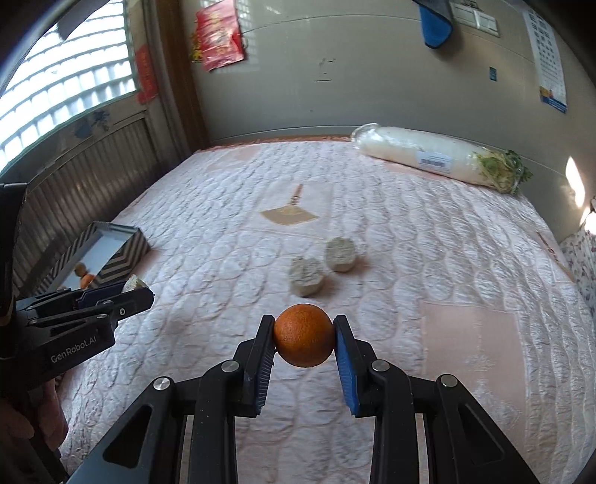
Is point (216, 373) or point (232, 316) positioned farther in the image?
point (232, 316)

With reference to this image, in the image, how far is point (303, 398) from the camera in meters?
0.131

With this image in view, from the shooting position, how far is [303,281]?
0.181 meters

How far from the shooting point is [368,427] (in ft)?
0.361

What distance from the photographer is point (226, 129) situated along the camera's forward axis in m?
0.718

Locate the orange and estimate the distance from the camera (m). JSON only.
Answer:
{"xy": [304, 335], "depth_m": 0.100}

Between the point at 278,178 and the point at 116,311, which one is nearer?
the point at 116,311

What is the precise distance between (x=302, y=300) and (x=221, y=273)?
0.296 feet

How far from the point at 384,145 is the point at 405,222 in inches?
7.20

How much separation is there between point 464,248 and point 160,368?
31.6 centimetres

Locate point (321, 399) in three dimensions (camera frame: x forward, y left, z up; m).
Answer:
(0.129, -0.014, -0.087)

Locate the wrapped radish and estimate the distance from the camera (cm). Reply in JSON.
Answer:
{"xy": [428, 158], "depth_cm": 29.9}

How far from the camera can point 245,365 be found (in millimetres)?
80

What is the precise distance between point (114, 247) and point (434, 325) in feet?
1.469

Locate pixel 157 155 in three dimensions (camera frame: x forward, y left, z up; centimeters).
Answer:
(59.0, 46.8, 35.9)

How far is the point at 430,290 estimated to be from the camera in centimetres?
17.5

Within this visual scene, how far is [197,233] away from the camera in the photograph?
27.8 cm

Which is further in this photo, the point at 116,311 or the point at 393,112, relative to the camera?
the point at 393,112

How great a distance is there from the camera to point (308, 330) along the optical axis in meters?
0.101
